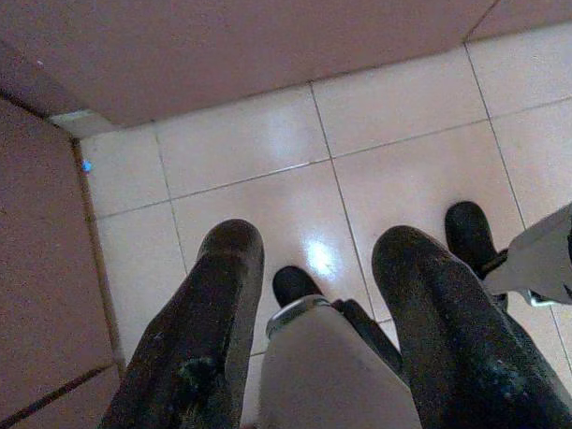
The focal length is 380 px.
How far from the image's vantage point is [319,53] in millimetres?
575

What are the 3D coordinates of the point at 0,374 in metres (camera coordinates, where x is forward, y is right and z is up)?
(0.399, -0.297, -0.167)

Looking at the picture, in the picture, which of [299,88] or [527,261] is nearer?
[527,261]

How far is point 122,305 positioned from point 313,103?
48.8 centimetres

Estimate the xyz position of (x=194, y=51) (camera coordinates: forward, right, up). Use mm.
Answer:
(487, -119, 211)

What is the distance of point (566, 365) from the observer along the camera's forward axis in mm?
639

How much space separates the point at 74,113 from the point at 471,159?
66.8 cm

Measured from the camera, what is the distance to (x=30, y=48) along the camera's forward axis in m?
0.410

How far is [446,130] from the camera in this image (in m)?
0.656

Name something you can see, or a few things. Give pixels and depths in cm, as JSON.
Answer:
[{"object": "glossy beige floor tiles", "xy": [273, 189], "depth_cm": 66.3}]

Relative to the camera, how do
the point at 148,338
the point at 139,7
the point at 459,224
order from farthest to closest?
the point at 459,224 > the point at 139,7 > the point at 148,338

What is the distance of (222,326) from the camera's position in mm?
63

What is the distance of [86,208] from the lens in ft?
2.166

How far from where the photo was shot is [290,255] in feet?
2.146

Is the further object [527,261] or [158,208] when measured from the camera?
[158,208]

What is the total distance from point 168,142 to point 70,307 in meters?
0.310

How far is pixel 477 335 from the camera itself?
60mm
